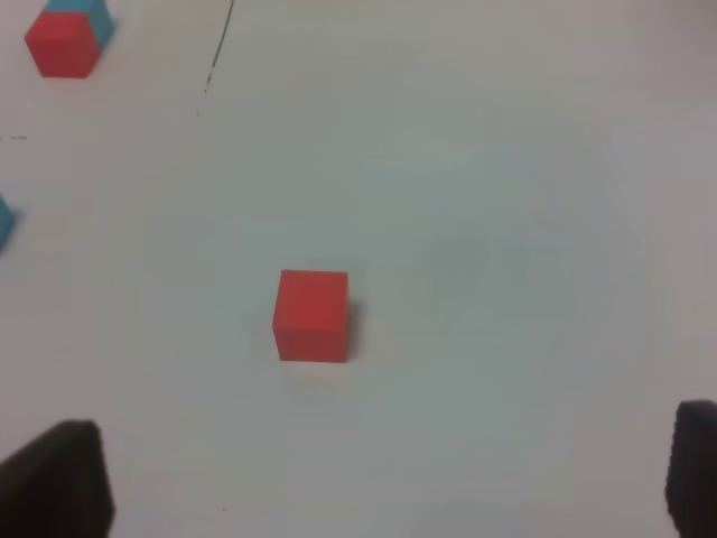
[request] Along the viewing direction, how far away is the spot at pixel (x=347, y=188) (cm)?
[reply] 50.3 cm
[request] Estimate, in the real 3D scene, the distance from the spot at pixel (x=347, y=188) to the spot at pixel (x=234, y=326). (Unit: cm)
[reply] 14.1 cm
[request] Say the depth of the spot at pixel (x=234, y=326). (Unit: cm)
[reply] 42.6 cm
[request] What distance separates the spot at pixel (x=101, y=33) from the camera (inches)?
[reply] 23.9 in
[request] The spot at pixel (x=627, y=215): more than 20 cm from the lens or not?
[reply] yep
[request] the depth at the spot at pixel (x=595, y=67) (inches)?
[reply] 23.7 in
